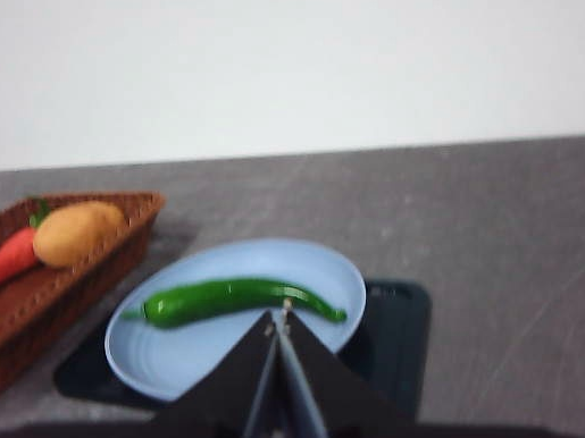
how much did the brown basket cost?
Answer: i can't tell the basket's price from a photo.
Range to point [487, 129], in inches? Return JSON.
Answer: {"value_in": 27.9}
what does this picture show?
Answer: a gripper is in front of a pale blue plate with a green pepper on it, with a brown basket holding a yellowish item and a red one off to the left on a grey surface.
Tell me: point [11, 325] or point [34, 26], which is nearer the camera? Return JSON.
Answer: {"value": "point [11, 325]"}
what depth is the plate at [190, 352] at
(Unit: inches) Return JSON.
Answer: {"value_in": 15.3}
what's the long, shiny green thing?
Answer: a green pepper
